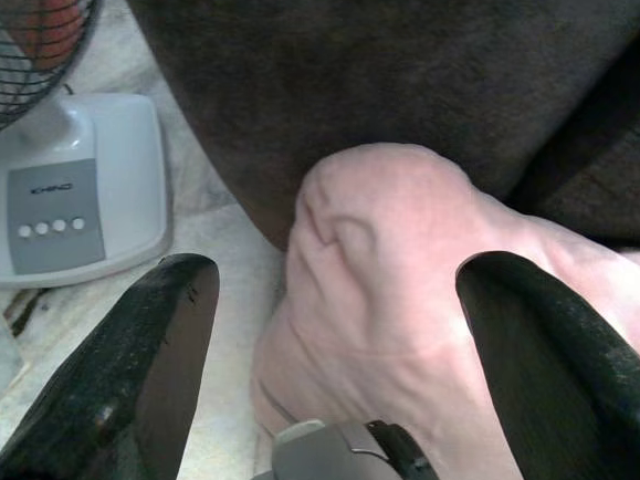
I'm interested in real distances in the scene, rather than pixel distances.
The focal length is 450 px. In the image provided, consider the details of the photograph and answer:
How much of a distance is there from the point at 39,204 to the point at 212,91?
1.225 feet

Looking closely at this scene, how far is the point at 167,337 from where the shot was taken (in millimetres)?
66

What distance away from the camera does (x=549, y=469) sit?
0.222ft

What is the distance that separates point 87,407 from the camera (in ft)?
0.178

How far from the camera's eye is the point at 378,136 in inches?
9.15

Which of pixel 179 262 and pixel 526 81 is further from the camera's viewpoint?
pixel 526 81

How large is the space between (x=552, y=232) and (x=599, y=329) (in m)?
0.192

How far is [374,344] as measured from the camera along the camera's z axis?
227 millimetres

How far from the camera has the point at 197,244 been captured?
53.4 centimetres

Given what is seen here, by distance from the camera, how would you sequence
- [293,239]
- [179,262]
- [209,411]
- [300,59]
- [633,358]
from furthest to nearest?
[209,411]
[293,239]
[300,59]
[179,262]
[633,358]

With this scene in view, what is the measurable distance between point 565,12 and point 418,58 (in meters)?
0.055

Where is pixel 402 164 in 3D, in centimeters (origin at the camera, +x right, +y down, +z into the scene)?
(4.1, -3.7, 22.0)

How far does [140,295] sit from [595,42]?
0.660 ft

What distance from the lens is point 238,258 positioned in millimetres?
532

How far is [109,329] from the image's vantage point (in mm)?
65

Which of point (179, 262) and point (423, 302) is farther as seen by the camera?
point (423, 302)

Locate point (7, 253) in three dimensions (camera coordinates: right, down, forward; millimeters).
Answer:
(-335, 15, 468)

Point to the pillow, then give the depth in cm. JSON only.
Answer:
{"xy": [395, 269], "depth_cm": 21.6}
